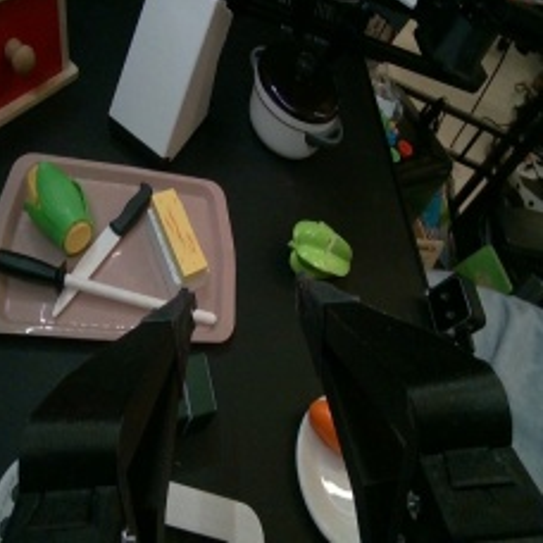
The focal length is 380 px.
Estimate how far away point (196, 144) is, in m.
0.480
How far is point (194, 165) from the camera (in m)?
0.463
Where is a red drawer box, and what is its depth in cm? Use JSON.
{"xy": [10, 46], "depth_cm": 37.5}
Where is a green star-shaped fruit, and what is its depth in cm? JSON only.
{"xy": [322, 248], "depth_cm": 41.5}
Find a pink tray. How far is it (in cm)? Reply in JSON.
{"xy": [20, 291], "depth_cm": 33.4}
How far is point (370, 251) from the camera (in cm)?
48.1
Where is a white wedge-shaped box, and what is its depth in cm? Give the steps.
Location: (167, 53)
Edges: (129, 46), (215, 74)
Size in the image = √((215 - 129)² + (74 - 46)²) = 90 px
Physical size ≈ 9.9 cm
Distance from the camera = focal length · physical size / size in the image = 380 · 9.9 / 90 = 41.8 cm
